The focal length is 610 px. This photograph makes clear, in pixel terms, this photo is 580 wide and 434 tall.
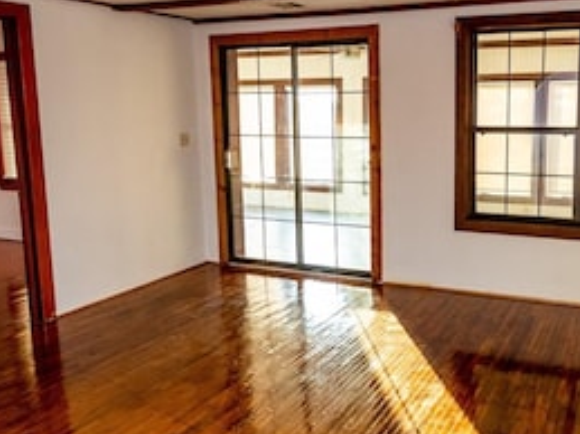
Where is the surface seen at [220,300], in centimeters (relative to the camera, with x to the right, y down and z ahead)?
(-52, 68, 527)

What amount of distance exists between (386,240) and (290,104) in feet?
5.20

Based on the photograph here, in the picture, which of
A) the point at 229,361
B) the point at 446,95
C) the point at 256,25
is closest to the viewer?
the point at 229,361

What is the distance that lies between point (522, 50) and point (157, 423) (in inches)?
146

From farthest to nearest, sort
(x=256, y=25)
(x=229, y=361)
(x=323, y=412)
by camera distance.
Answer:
(x=256, y=25) > (x=229, y=361) > (x=323, y=412)

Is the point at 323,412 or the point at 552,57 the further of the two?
the point at 552,57

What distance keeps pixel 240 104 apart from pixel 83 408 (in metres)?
3.40

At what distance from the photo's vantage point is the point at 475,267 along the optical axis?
4970 millimetres

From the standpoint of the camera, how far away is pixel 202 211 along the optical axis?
6.47 metres

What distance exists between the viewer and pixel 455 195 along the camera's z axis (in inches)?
194

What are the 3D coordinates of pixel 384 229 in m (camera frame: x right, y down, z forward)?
(0.87, 0.10, 5.38)

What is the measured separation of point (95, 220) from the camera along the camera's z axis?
5.38 metres

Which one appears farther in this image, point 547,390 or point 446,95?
point 446,95

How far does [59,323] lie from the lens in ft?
16.4

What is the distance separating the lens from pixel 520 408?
3.11m

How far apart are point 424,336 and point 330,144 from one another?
2162mm

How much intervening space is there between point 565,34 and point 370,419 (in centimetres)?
326

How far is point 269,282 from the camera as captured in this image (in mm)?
5714

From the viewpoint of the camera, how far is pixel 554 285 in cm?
461

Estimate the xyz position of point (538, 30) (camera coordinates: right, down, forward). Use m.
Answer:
(1.96, -1.47, 4.44)

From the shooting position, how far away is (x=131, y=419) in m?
3.39

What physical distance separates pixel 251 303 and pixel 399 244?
1.35 meters

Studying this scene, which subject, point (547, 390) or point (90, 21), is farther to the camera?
point (90, 21)
